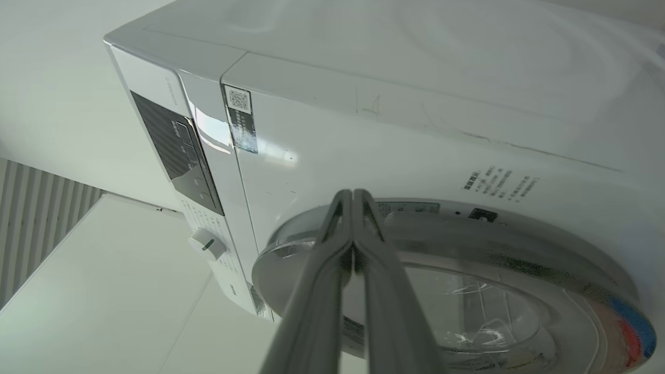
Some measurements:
how far away is the spot at pixel [406, 183] from the spot at pixel [174, 47]
(Unit: centimetres) Return JSON.
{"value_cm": 23.6}
What's the distance between the spot at pixel [464, 95] and the spot at pixel [421, 24], in centimetres? Return JSON.
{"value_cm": 17.4}
depth from camera for the spot at pixel [257, 325]
(Unit: centimetres) Return JSON.
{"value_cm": 130.1}
Which sits closer to the camera, the spot at pixel [92, 211] or the spot at pixel [174, 47], in this frame? Return JSON.
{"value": "spot at pixel [174, 47]"}
So how far away from us is the spot at pixel [464, 95] in this picture, in centimetres? Return JSON.
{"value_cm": 25.2}
Camera-to-spot at pixel [406, 183] range, in centimetres? Return JSON.
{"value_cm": 25.5}
How far would I have to move to get from the spot at pixel [257, 325] to the spot at pixel [92, 211] in a straight line, in centimetres? Return JSON.
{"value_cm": 113.6}
